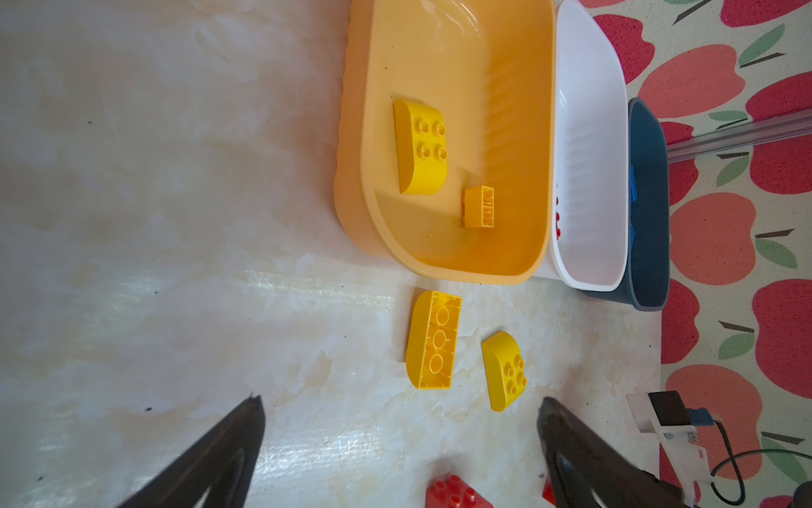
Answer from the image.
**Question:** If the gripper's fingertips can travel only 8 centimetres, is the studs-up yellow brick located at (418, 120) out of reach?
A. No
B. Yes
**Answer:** B

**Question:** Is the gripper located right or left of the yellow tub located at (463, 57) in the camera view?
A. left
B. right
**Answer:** A

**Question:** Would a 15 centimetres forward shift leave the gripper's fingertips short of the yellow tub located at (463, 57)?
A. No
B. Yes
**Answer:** B

